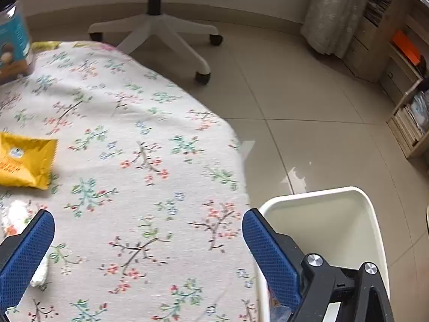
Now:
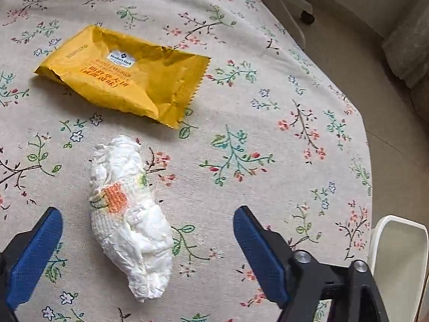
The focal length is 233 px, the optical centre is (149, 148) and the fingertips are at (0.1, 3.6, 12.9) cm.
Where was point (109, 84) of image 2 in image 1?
[10, 171]
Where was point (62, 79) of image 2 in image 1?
out of view
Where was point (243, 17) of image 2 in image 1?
[104, 87]
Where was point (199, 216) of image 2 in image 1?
[67, 237]
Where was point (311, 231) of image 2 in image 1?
[160, 233]
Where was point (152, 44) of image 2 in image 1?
[30, 139]
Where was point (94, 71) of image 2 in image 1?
[2, 165]
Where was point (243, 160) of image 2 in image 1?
[93, 197]
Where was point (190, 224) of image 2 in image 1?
[62, 243]
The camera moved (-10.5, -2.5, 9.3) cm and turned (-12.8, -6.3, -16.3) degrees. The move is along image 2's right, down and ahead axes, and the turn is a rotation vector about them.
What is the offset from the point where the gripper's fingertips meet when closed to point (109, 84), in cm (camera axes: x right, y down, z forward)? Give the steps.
In image 1: (10, 171)
Lens distortion: too large to triangulate
Depth ≈ 15.9 cm
Right of the camera ≈ -2.9 cm
Down from the camera ≈ -4.5 cm
From the fingertips = (right, down, depth) - fingertips = (-2.9, -4.5, 15.9) - (0.1, 3.6, 12.9) = (-3.0, -8.1, 3.0) cm
If I closed now, would that point be between the fingertips? no
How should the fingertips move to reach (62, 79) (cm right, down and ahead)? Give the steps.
In image 1: out of view, so can't triangulate
Depth ≈ 15.5 cm
Right of the camera ≈ -6.4 cm
Down from the camera ≈ -4.9 cm
From the fingertips = (right, down, depth) - fingertips = (-6.4, -4.9, 15.5) - (0.1, 3.6, 12.9) = (-6.5, -8.5, 2.6) cm
If I closed now, would that point be between the fingertips? no
